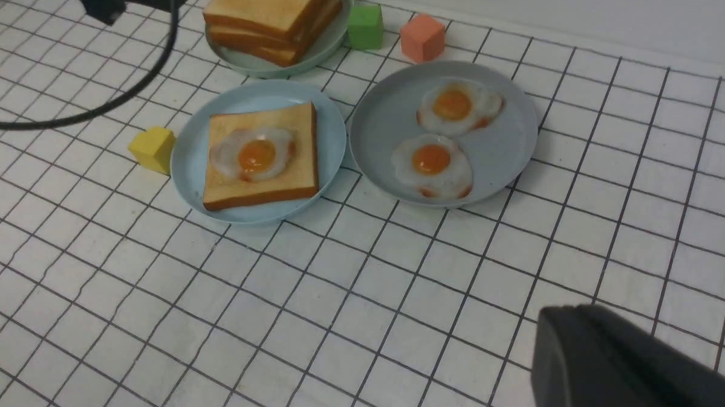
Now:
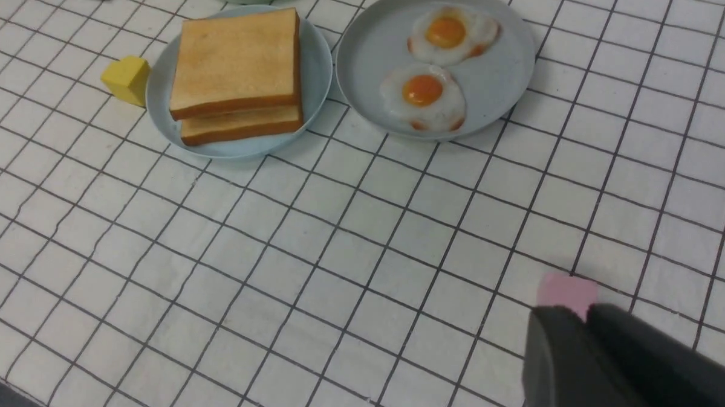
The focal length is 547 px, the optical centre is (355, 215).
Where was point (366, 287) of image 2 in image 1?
[377, 353]
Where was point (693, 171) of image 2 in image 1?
[695, 239]
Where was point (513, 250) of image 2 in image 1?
[522, 317]
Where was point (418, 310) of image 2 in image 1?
[429, 377]
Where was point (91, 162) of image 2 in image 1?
[116, 227]
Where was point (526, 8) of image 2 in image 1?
[528, 82]
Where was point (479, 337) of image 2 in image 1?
[491, 405]
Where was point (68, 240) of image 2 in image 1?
[90, 303]
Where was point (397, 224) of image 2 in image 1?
[408, 289]
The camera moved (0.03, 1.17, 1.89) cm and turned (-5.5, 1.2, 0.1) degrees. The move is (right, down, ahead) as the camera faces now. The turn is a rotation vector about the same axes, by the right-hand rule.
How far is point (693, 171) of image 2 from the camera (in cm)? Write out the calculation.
Same point in image 1: (695, 239)
Lens distortion: small
With the camera's turn undone = (695, 239) rotated by (5.5, -1.2, -0.1) degrees = (679, 186)
Parallax in y = 186 − 171 = 15 px
Pixels from centre = 186 − 215 = -29 px
Depth = (focal length × move down − pixels from centre × move ahead) / parallax = (547 × 1.17 − (-29) × 1.89) / 15 = (639.99 − (-54.81)) / 15 = 694.8 / 15 = 46.3 cm
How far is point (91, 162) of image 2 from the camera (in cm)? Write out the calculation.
Same point in image 1: (116, 227)
Lens distortion: small
With the camera's turn undone = (116, 227) rotated by (5.5, -1.2, -0.1) degrees = (102, 175)
Parallax in y = 175 − 162 = 13 px
Pixels from centre = 175 − 215 = -40 px
Depth = (focal length × move down − pixels from centre × move ahead) / parallax = (547 × 1.17 − (-40) × 1.89) / 13 = (639.99 − (-75.6)) / 13 = 715.59 / 13 = 55.0 cm
